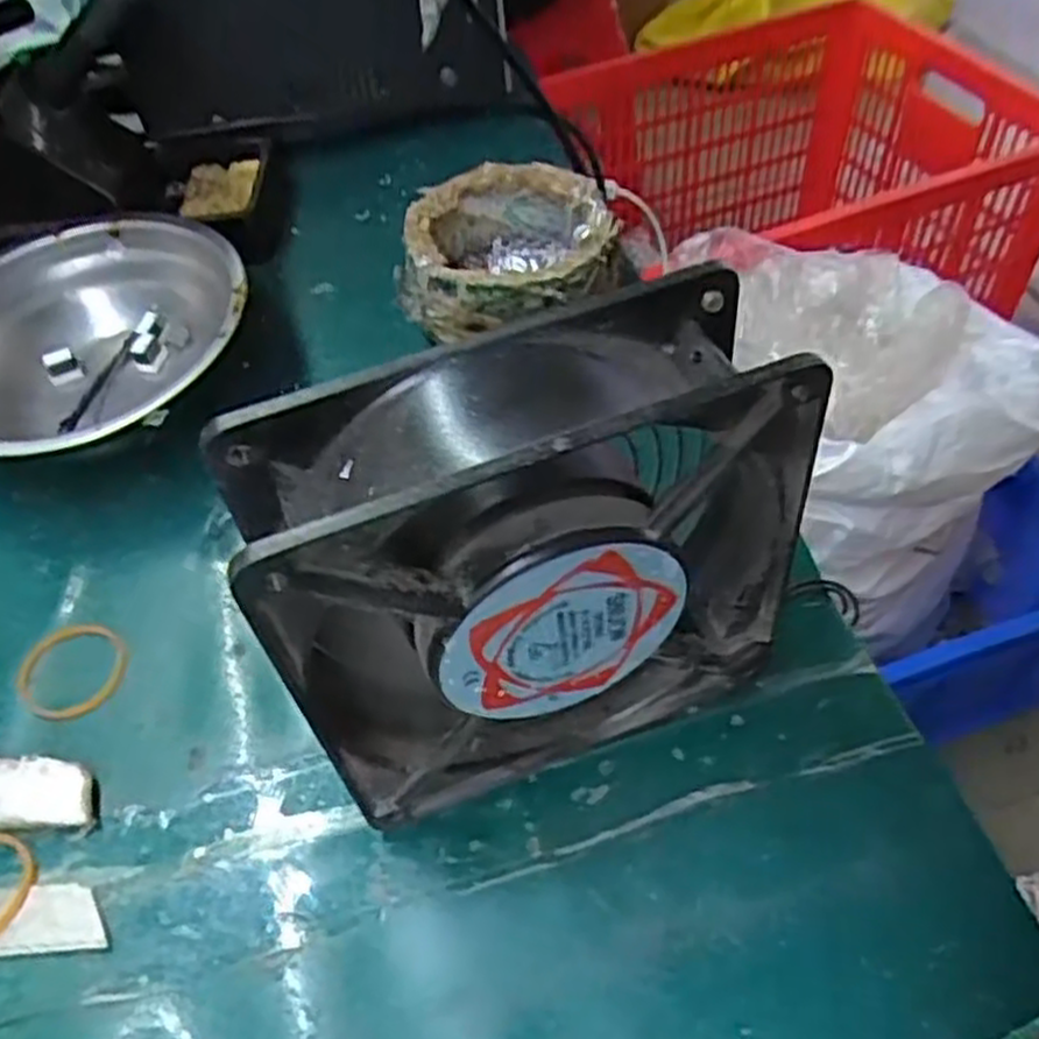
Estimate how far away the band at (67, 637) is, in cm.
27.8
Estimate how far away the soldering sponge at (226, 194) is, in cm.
41.1
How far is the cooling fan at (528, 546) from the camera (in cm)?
21.2
